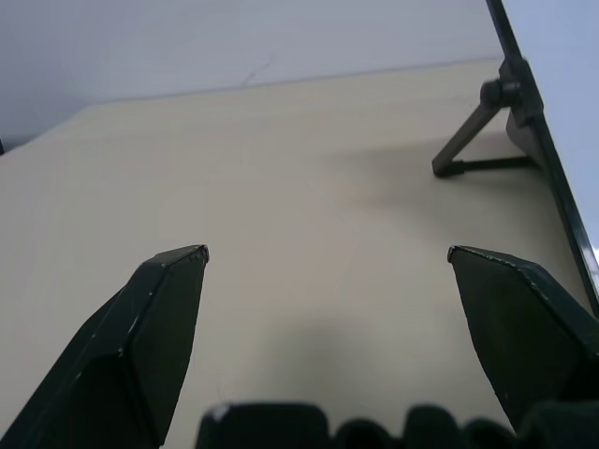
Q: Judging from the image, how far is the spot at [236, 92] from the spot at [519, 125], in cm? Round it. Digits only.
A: 44
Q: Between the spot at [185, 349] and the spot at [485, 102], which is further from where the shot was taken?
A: spot at [485, 102]
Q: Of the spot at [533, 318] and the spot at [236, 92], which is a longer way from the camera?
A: spot at [236, 92]
